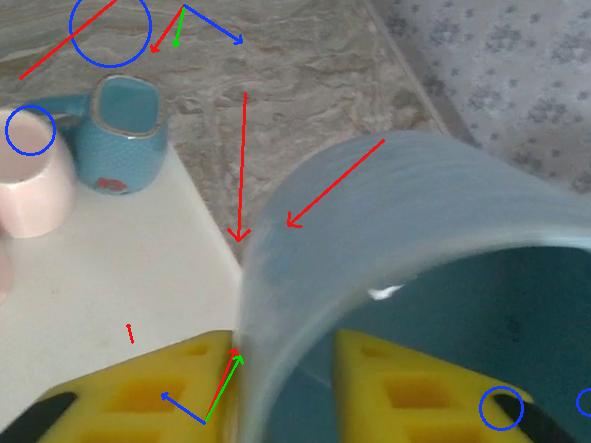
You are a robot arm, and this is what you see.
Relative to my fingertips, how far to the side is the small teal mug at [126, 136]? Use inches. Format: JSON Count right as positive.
{"right_in": -4.4}

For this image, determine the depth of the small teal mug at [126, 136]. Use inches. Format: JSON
{"estimate_in": 11.7}

